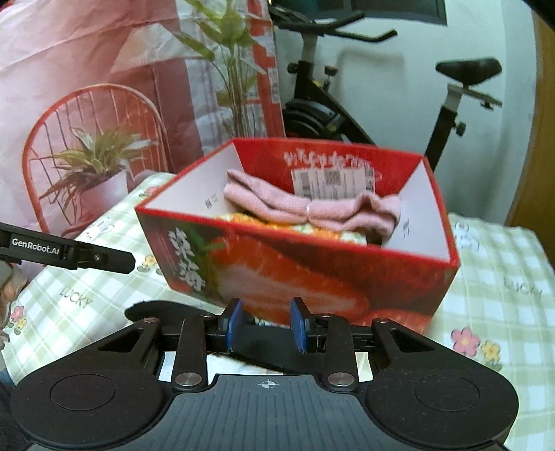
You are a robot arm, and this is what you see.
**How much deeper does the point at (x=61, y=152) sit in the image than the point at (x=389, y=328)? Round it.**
around 36 centimetres

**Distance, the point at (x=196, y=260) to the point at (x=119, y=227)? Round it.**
around 32 centimetres

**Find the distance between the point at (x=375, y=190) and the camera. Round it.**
around 36 centimetres

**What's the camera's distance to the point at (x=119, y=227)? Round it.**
around 47 centimetres

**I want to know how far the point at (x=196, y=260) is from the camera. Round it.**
around 26 centimetres

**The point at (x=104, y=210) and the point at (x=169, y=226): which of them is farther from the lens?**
the point at (x=104, y=210)

